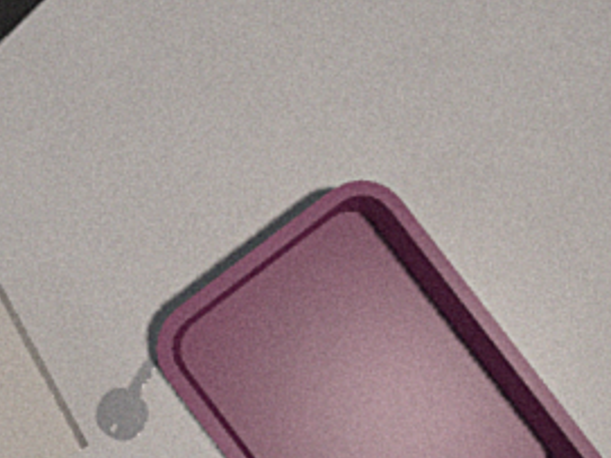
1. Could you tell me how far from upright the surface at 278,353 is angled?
90 degrees
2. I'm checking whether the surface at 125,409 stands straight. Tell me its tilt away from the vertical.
90 degrees
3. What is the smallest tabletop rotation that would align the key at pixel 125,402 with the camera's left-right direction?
60 degrees
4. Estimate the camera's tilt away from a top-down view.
9 degrees
